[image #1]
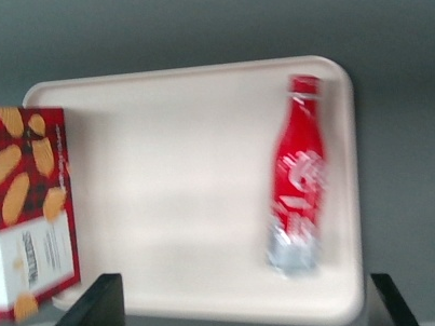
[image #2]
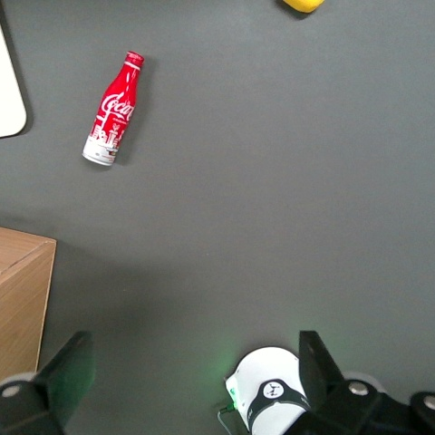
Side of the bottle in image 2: left.
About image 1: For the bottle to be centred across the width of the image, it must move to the left.
